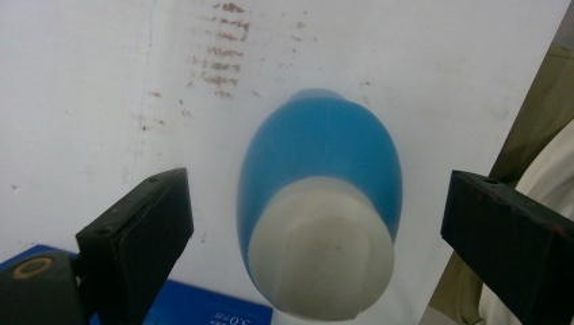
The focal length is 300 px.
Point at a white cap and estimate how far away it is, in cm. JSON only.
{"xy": [321, 253], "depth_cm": 5.6}
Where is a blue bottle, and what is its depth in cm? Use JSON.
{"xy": [320, 192], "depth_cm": 6.3}
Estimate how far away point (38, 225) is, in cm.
29.0
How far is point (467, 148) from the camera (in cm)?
24.0
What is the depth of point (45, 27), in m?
0.245
